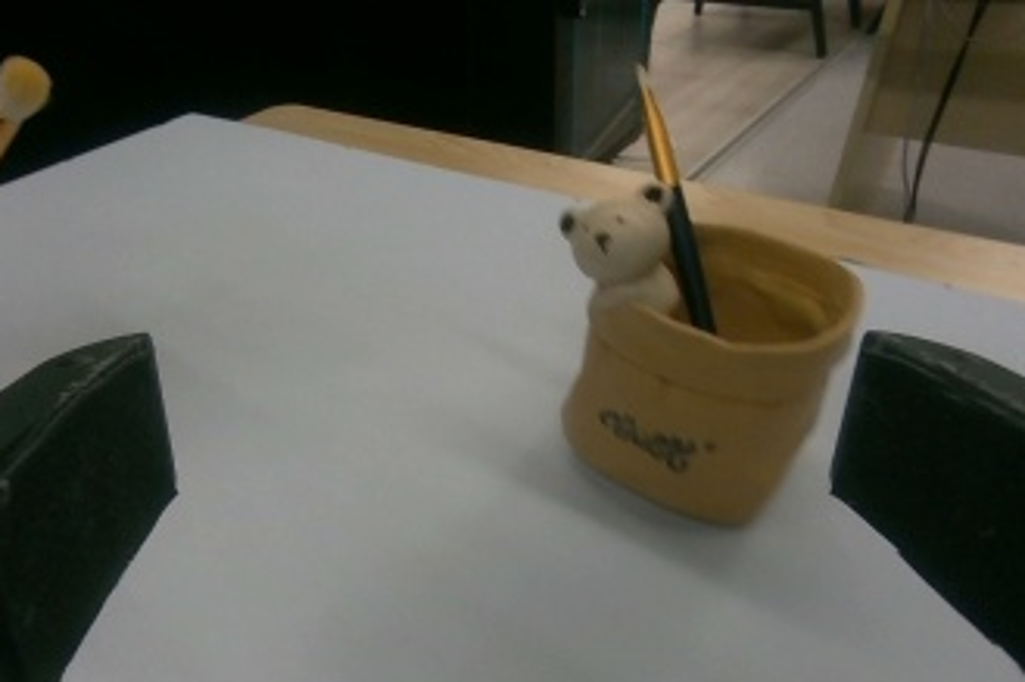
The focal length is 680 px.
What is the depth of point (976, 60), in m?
1.17
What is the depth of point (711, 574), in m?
0.21
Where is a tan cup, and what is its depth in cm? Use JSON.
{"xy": [690, 409], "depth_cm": 20.1}
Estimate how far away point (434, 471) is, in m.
0.26
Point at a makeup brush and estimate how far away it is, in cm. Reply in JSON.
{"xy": [20, 94], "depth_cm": 15.7}
